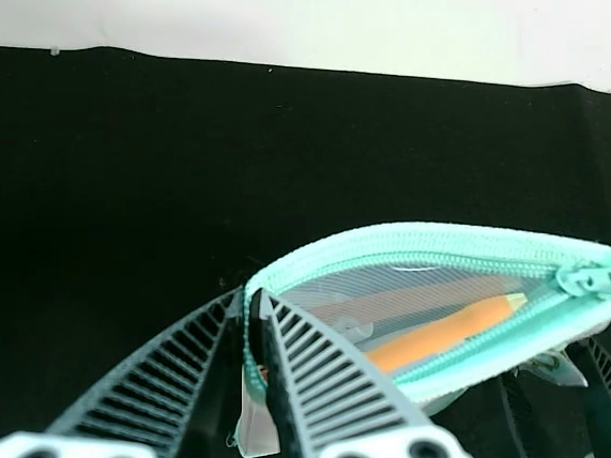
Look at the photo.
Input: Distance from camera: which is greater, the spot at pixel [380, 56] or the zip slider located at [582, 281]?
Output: the spot at pixel [380, 56]
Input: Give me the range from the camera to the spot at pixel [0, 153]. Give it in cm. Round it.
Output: roughly 30 centimeters
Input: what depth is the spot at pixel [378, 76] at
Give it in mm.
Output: roughly 330 millimeters
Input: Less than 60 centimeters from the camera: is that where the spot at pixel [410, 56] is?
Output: yes
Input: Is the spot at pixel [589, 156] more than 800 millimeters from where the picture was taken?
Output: no
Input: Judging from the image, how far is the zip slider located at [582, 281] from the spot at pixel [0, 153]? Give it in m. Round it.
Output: roughly 0.32 meters
